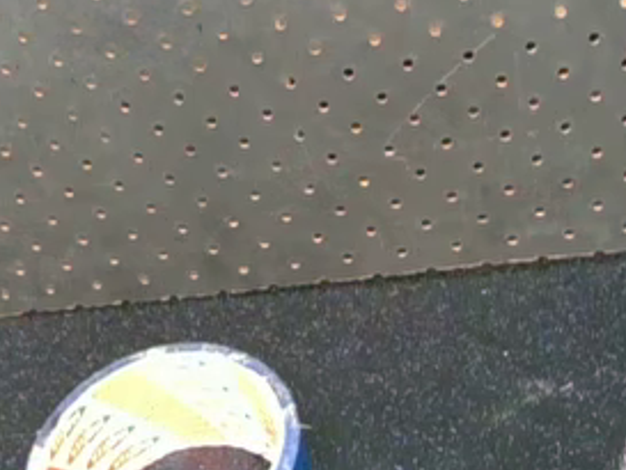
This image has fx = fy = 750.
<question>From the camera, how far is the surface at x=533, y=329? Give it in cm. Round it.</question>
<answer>Approximately 32 centimeters.</answer>
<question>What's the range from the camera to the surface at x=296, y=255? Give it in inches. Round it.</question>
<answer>Approximately 14 inches.</answer>
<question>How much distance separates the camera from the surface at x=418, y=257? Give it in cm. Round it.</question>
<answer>Approximately 36 centimeters.</answer>
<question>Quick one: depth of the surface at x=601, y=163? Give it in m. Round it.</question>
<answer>Approximately 0.33 meters.</answer>
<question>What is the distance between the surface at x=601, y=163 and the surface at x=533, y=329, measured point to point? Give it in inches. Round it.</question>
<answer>Approximately 3 inches.</answer>
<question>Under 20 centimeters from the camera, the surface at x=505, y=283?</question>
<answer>No.</answer>
